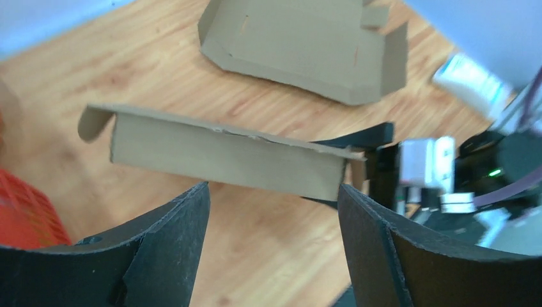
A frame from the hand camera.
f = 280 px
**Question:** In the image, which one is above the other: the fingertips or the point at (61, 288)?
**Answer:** The fingertips

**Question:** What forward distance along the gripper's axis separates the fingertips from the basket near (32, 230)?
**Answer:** Approx. 2.0 in

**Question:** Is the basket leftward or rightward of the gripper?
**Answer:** Left

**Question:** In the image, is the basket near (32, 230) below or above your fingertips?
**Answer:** Below

